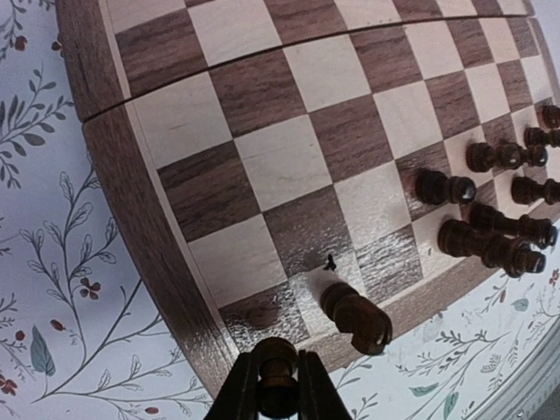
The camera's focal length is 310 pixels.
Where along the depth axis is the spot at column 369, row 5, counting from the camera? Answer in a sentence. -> Measured from the camera, the spot at column 369, row 5 is 11.6 centimeters away.
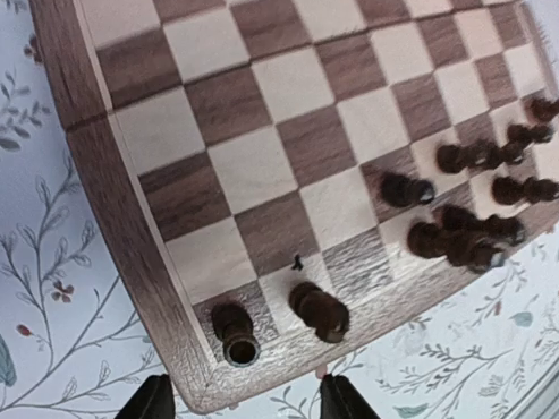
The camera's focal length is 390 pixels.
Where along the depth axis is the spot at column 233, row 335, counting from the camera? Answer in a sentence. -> Measured from the camera, the spot at column 233, row 335 is 13.6 centimeters away.
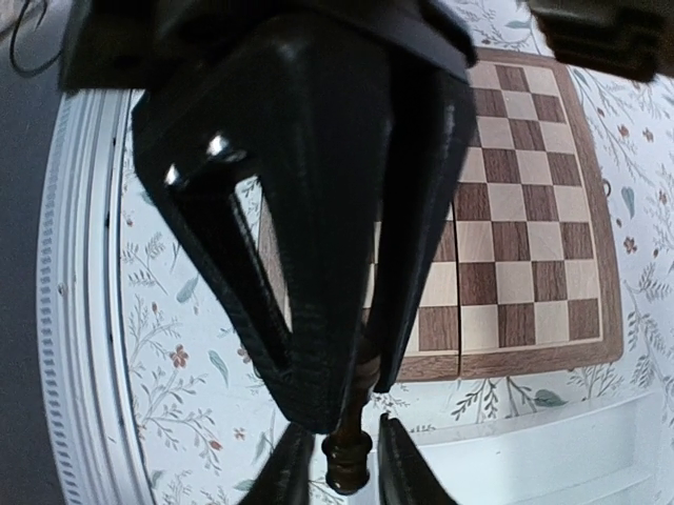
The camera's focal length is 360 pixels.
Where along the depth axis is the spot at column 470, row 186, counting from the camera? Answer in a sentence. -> Measured from the camera, the spot at column 470, row 186 is 25.5 centimeters away.
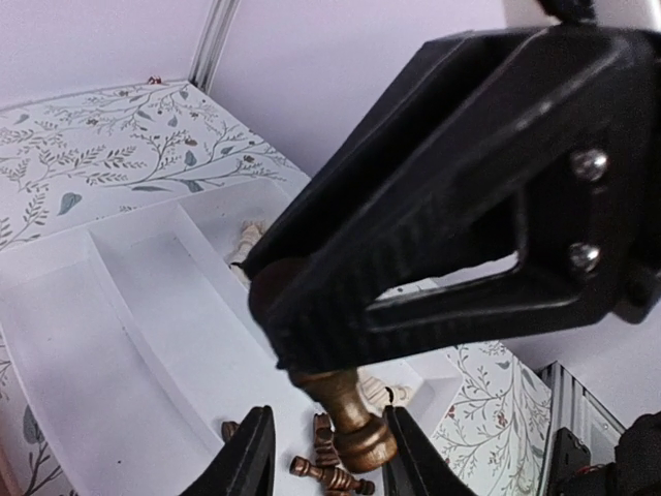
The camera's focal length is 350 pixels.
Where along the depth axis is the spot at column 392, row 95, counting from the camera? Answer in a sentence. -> Measured from the camera, the spot at column 392, row 95 is 7.7 centimeters away.
